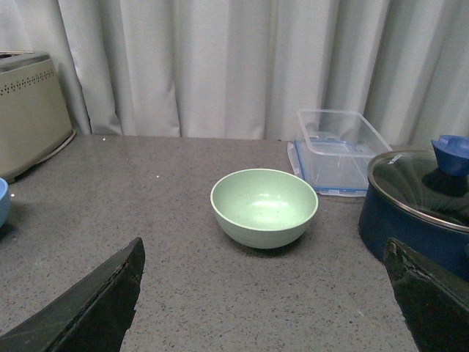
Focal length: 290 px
side-to-side offset of the green bowl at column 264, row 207 from fingertips
Right by 1.3 inches
How far must the jaws travel forward to reach the level of the green bowl?
Approx. 10.8 inches
